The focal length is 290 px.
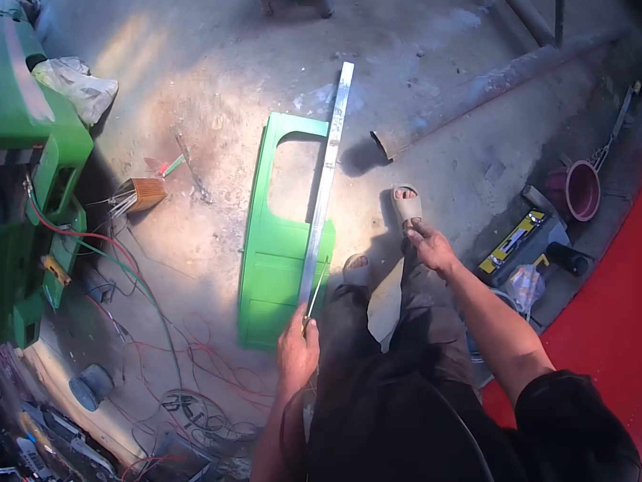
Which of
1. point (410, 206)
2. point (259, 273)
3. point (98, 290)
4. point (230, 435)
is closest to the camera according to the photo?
point (410, 206)

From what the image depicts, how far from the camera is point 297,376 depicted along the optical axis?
1.569 ft

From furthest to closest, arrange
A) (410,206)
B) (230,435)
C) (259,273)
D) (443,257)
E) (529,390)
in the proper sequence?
1. (230,435)
2. (259,273)
3. (410,206)
4. (443,257)
5. (529,390)

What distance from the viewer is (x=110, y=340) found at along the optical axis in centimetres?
163.2

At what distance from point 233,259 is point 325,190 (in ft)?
1.837

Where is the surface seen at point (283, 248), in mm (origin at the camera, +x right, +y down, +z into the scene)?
(-162, 33, 1232)

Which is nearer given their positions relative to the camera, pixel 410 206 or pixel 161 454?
pixel 410 206

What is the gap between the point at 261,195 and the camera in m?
1.194

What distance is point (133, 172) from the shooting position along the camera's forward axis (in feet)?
4.400

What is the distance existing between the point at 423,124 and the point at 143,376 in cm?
227.4

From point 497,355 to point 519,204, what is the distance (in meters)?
1.136

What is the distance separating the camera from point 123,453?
1947 mm

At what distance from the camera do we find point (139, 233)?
142.4 centimetres

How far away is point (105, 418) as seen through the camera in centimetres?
187.6

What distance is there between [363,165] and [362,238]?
323 millimetres

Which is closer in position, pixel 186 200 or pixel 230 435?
pixel 186 200

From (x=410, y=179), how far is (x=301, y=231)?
0.520 metres

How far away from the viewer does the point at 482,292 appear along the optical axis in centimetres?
42.3

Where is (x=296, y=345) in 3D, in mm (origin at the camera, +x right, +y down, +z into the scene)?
(-43, 186, 490)

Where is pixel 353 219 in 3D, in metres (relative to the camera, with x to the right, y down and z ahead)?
(0.142, -0.093, 1.274)

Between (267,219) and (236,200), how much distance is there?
23.0 cm

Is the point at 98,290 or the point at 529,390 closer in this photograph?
the point at 529,390

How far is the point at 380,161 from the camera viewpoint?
1.203m
